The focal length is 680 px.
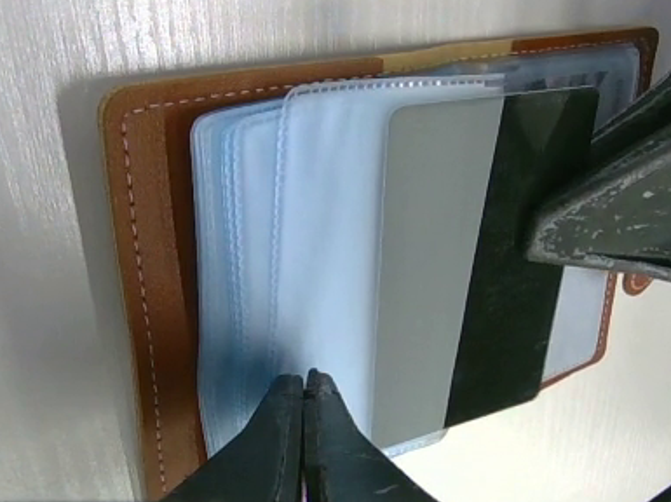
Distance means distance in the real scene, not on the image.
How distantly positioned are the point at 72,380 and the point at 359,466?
0.06 meters

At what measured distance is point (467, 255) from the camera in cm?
16.0

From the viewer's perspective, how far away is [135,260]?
0.394 feet

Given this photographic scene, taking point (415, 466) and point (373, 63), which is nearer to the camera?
point (373, 63)

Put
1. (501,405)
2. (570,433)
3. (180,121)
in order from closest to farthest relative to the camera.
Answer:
(180,121), (501,405), (570,433)

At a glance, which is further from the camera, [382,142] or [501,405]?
[501,405]

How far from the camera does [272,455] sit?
0.09m

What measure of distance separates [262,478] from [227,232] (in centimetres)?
5.1

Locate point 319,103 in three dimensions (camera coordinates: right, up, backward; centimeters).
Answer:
(-0.3, 2.6, -12.6)

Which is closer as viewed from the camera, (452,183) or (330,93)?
(330,93)

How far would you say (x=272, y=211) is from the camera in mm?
127

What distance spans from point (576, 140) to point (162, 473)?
0.393ft

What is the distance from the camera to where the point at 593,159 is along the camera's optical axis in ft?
0.55

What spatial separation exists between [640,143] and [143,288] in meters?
0.11

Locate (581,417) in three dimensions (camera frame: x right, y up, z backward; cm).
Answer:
(8.9, -6.1, -24.7)

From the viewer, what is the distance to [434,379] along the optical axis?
0.553ft

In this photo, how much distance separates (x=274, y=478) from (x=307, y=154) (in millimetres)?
63

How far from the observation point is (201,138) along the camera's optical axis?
0.12 m

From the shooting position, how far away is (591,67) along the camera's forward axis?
17.8 centimetres

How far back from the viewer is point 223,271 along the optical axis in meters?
0.13

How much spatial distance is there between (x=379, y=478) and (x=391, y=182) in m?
0.07

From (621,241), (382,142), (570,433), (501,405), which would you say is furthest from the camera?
(570,433)

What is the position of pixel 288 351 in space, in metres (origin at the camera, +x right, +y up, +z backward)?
(-0.010, -0.021, -0.140)
